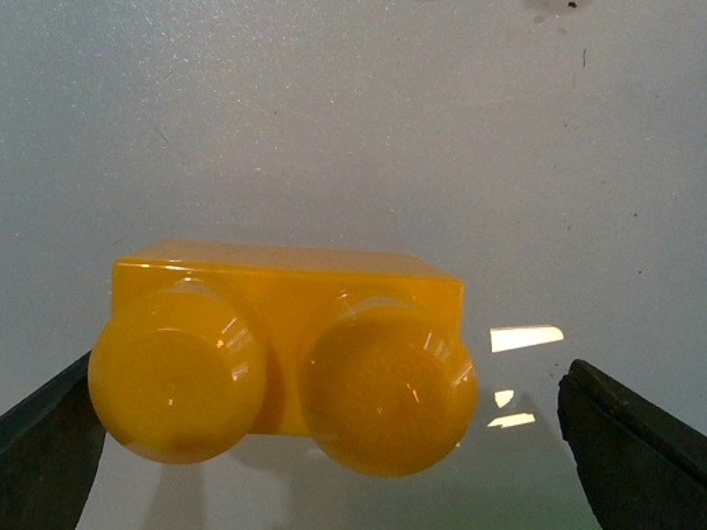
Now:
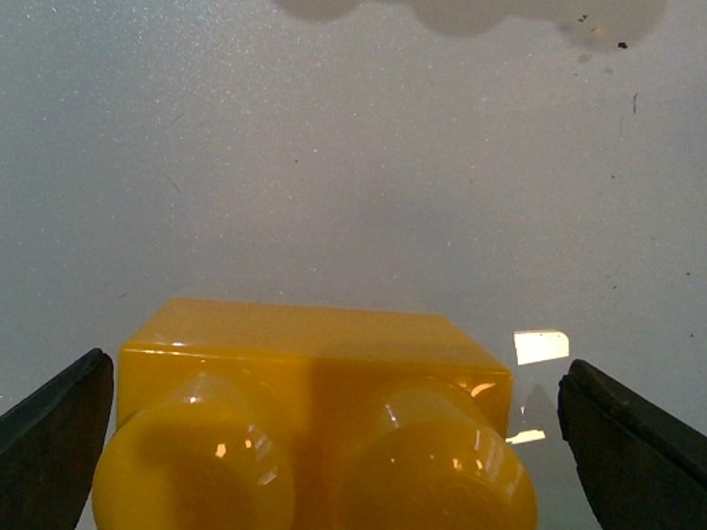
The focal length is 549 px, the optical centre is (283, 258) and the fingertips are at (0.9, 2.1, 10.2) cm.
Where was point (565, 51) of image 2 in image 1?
[521, 12]
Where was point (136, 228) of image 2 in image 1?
[128, 177]
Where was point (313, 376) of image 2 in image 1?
[285, 286]
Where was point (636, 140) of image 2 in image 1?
[587, 92]
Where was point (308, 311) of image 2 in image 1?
[288, 250]
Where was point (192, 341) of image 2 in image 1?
[179, 259]
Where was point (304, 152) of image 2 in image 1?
[285, 106]
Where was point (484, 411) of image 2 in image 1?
[440, 317]
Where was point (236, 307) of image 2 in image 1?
[222, 246]
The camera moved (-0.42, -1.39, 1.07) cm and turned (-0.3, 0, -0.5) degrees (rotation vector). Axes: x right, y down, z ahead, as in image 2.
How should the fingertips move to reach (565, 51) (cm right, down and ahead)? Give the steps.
In image 1: (521, 12)
Lens distortion: small
With the camera's turn undone = (521, 12) rotated by (0.3, 0, 0.5) degrees = (524, 11)
Disparity in x = 524 - 565 = -41 px
Pixels from centre = 524 - 283 = 241 px
Depth = (focal length * move right - pixels from centre * move ahead) / disparity = (549 * (-0.42) - 241 * 1.07) / (-41) = (-230.58 - 257.87) / (-41) = -488.45 / (-41) = 11.9 cm
Right of the camera = (x - centre x) * depth / focal length = (565 - 283) * 11.9 / 549 = 6.1 cm
Down from the camera = (y - centre y) * depth / focal length = (51 - 258) * 11.9 / 549 = -4.5 cm
Offset = (right, down, depth) - fingertips = (6.1, -4.5, 11.9) - (0.9, 2.1, 10.2) = (5.2, -6.6, 1.7) cm
Is that point where the fingertips would close? no
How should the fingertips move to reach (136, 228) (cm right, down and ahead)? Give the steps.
In image 1: (128, 177)
Lens distortion: small
With the camera's turn undone = (128, 177) rotated by (0.3, 0, 0.5) degrees = (129, 173)
Disparity in y = 173 - 228 = -55 px
Pixels from centre = 173 - 258 = -85 px
Depth = (focal length * move down - pixels from centre * move ahead) / disparity = (549 * (-1.39) - (-85) * 1.07) / (-55) = (-763.11 - (-90.95)) / (-55) = -672.16 / (-55) = 12.2 cm
Right of the camera = (x - centre x) * depth / focal length = (136 - 283) * 12.2 / 549 = -3.3 cm
Down from the camera = (y - centre y) * depth / focal length = (228 - 258) * 12.2 / 549 = -0.7 cm
Offset = (right, down, depth) - fingertips = (-3.3, -0.7, 12.2) - (0.9, 2.1, 10.2) = (-4.2, -2.8, 2.0) cm
Is that point where the fingertips would close? no
